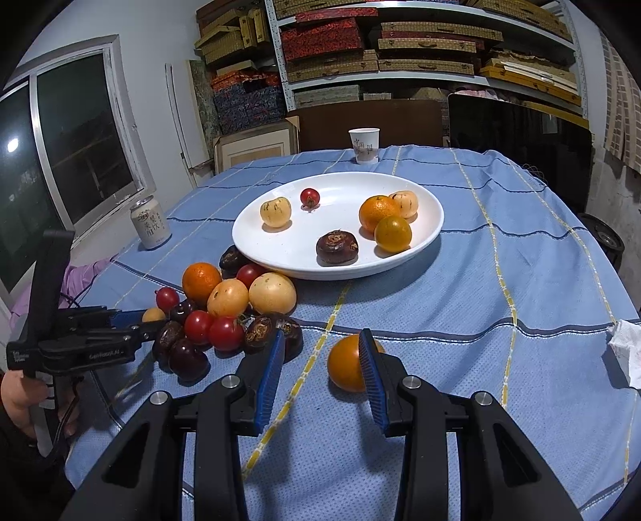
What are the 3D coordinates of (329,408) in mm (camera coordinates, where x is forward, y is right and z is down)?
(143, 4, 87)

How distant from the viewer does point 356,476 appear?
4.00 inches

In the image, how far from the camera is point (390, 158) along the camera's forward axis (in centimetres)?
54.9

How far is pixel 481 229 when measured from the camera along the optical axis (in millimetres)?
257

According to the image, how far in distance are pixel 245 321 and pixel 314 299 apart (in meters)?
0.065

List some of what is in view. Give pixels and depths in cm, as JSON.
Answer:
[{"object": "counter", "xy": [520, 281], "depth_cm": 18.4}]

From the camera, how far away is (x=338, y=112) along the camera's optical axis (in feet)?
3.858

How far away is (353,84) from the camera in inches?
43.37

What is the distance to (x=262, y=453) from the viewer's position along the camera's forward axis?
0.398 ft

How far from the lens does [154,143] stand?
1083 millimetres

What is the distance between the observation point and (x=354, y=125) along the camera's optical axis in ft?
3.903

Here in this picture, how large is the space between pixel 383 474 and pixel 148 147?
1.671m

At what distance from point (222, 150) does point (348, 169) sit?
1335 mm

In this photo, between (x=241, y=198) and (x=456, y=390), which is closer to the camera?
(x=456, y=390)

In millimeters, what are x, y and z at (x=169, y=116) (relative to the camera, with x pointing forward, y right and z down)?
(1101, -968, -990)

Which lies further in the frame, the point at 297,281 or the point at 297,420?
the point at 297,281

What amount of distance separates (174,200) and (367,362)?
1.652 meters

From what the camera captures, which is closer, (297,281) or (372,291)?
(372,291)
